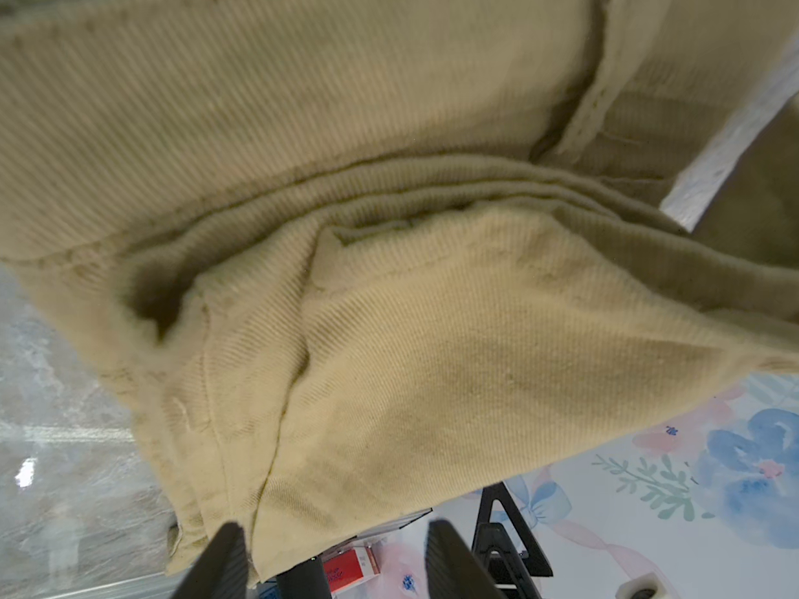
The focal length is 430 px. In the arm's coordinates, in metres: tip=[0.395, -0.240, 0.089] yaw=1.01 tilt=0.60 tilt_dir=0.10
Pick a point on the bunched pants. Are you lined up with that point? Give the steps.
Bunched pants: pixel (329, 298)
Spot straight below the gripper: (247, 285)
Offset right in the image ≈ 0.016 m
Offset up in the image ≈ 0.020 m (measured in the arm's xy plane; from this camera angle, the point appears below the landing spot)
Image right, in the arm's axes = (cos(yaw), sin(yaw)) = (cos(1.01), sin(1.01)) = (0.532, 0.847)
Image up, in the arm's axes = (-sin(yaw), cos(yaw)) = (-0.847, 0.532)
Move = offset right × image right + offset up × image up = 0.016 × (0.532, 0.847) + 0.020 × (-0.847, 0.532) = (-0.008, 0.024) m
Goal = tip + move = (0.395, -0.240) + (-0.008, 0.024) = (0.387, -0.216) m
Distance to move = √((-0.008)² + 0.024²) = 0.025 m
Lined up (within 0.02 m)? 0.025 ≥ 0.02, so no
